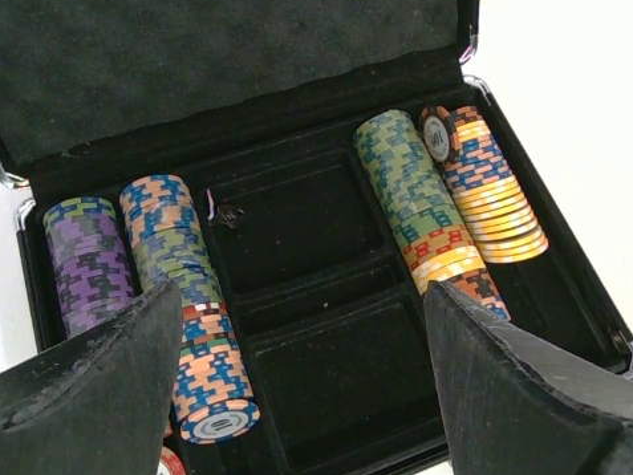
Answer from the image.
What would the poker chip at (495, 211) measure tip to tip? 9.8 cm
I'd like the distance from the camera to the poker chip at (495, 211). 32.7 cm
need width of the poker chip at (495, 211) 3.6 cm
